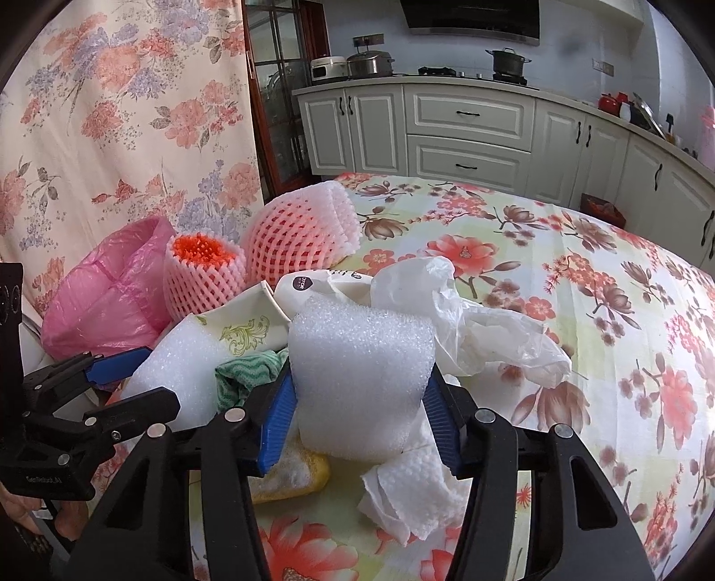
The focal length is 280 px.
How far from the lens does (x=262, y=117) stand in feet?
4.918

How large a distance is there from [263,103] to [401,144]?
42.78 inches

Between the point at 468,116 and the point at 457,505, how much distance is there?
1.618 meters

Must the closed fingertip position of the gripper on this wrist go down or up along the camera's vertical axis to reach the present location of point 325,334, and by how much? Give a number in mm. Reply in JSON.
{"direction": "up", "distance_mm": 23}

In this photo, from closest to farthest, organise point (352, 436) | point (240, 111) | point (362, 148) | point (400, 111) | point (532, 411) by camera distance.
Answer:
1. point (352, 436)
2. point (532, 411)
3. point (240, 111)
4. point (400, 111)
5. point (362, 148)

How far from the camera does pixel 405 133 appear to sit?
1422 mm

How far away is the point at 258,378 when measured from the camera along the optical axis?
134mm

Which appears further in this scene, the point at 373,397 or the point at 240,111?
the point at 240,111

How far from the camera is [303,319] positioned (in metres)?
0.101

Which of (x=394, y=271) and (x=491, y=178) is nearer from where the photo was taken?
(x=394, y=271)

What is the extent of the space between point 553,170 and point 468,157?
507 millimetres

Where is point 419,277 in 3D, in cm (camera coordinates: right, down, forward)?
(3.4, -1.0, 15.4)

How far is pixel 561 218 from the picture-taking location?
0.307 m

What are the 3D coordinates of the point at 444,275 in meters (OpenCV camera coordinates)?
(0.047, -0.011, 0.148)

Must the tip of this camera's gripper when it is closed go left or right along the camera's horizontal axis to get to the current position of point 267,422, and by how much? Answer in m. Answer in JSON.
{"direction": "left", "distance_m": 0.029}

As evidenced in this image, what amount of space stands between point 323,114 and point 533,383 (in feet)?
6.259

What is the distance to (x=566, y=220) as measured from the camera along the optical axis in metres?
0.304

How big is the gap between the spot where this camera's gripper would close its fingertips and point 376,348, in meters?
0.039

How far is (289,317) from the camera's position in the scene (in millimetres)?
183

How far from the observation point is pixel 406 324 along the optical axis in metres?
0.102

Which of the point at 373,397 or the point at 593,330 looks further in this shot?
the point at 593,330

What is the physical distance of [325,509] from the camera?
0.126m

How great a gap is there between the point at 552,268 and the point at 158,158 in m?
0.669

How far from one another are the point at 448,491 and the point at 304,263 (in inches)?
7.15

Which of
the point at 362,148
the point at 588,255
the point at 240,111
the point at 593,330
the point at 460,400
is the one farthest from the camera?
the point at 362,148

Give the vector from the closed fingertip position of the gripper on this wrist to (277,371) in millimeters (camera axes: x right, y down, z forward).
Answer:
(-47, 6, 16)

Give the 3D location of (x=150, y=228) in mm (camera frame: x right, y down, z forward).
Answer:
(-312, -100, 317)
